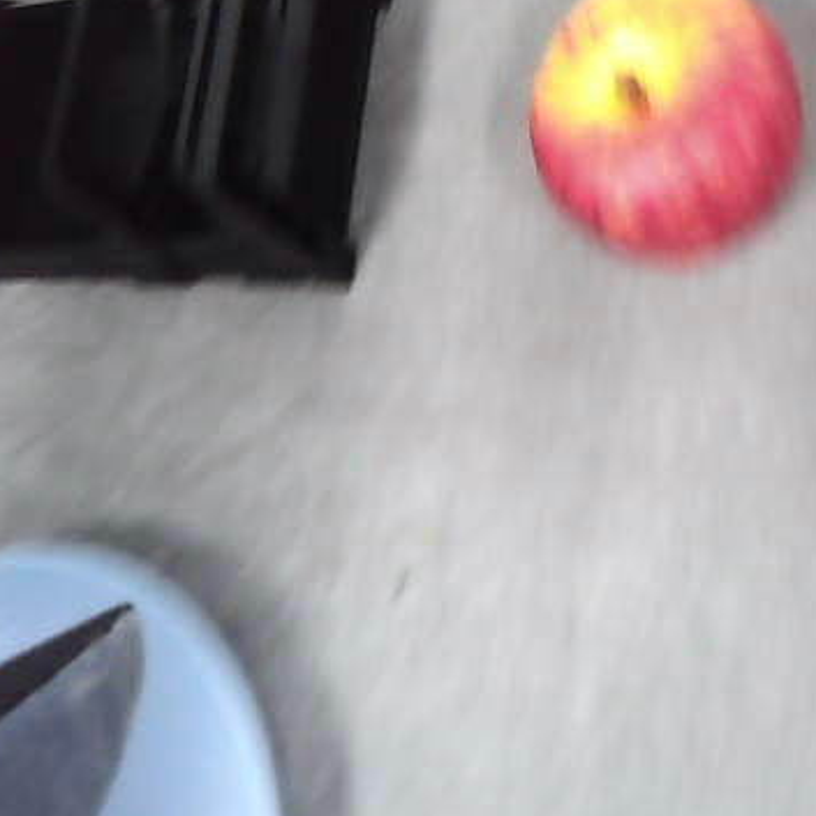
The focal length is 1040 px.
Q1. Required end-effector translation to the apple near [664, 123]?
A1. 3.9 cm right, then 4.9 cm up, then 16.4 cm forward

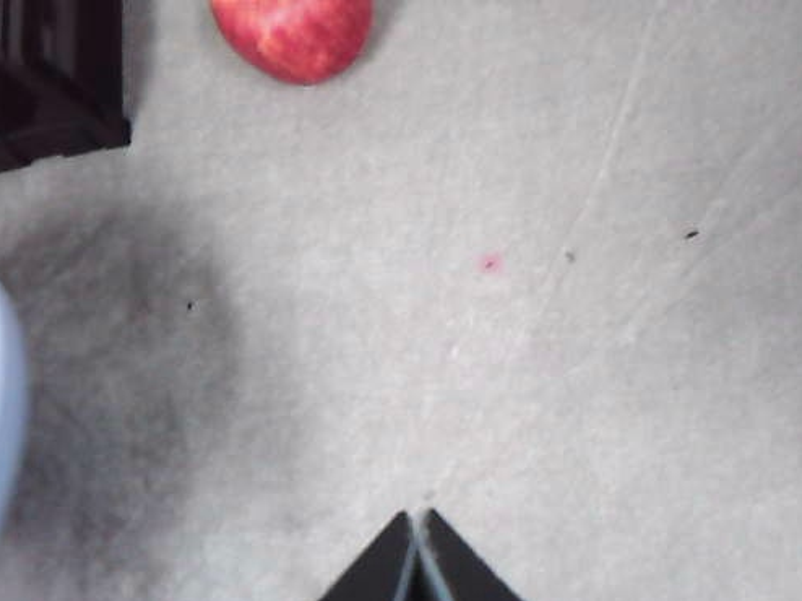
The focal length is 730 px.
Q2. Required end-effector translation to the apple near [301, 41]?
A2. 5.5 cm left, then 9.9 cm up, then 26.2 cm forward

